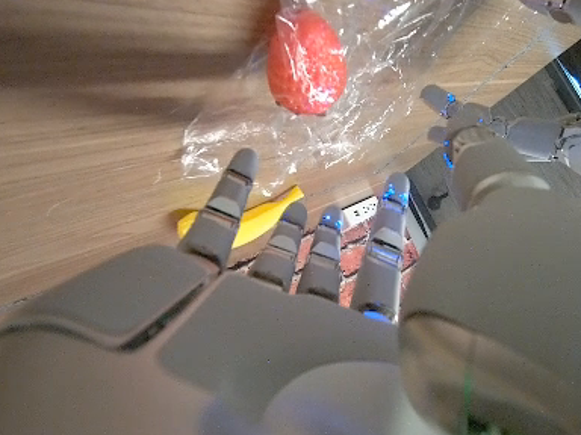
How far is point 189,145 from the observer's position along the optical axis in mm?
234

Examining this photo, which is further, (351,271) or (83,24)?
(351,271)

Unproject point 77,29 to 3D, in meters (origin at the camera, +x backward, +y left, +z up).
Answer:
(-0.132, 0.072, 0.060)

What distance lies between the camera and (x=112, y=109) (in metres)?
0.174

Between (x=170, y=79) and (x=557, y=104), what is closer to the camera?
(x=170, y=79)

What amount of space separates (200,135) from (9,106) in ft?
0.305

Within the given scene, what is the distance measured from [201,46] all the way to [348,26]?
8.7 cm

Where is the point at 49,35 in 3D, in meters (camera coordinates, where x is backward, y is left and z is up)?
(-0.129, 0.079, 0.057)

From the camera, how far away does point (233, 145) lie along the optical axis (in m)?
0.260

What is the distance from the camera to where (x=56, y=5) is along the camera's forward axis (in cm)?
12.1

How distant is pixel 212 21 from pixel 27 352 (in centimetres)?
13.5

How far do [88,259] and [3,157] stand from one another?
0.555 feet

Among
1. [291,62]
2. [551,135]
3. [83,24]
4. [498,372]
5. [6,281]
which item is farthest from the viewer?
[6,281]

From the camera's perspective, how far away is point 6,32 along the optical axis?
0.405 ft

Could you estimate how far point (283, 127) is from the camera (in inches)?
10.73

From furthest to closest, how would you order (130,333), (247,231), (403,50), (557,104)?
(557,104), (247,231), (403,50), (130,333)

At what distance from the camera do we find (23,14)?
0.394 ft

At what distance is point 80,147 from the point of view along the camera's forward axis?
0.189 metres

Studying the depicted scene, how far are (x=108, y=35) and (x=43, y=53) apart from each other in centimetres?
2.1

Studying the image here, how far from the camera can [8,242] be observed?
0.790 feet

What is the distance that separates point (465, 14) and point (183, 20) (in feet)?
0.711

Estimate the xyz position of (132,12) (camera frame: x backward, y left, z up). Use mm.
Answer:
(-134, 55, 69)

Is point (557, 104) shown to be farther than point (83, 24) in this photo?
Yes
